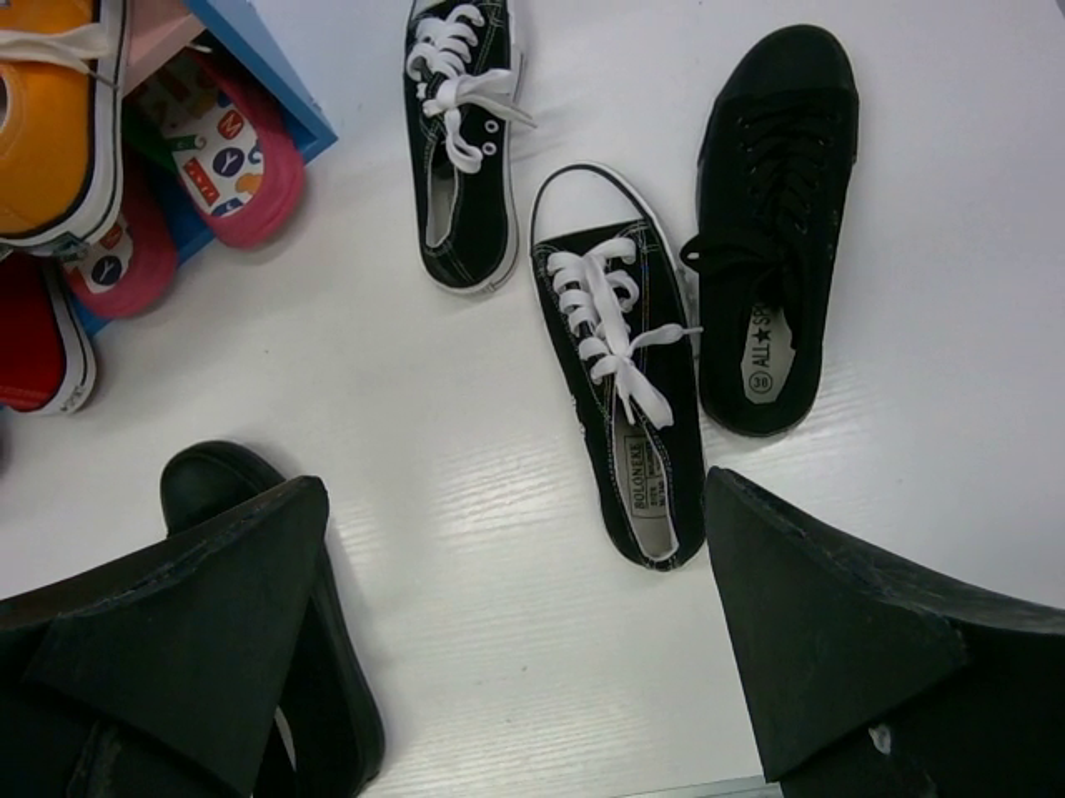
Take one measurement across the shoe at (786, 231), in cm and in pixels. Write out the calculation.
True span ~ 7.7 cm
Opposite edges: (700, 217), (836, 239)
Apparent span = sqrt((836 - 700)**2 + (239 - 217)**2) = 138 px
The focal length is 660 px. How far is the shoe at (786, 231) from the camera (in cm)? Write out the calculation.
Depth = focal length * true span / apparent span = 660 * 7.7 / 138 = 36.8 cm
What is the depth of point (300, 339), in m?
0.481
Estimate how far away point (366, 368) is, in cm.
46.2
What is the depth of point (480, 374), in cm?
43.9
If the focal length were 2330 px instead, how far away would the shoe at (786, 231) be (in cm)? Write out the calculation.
Depth = focal length * true span / apparent span = 2330 * 7.7 / 138 = 130.0 cm
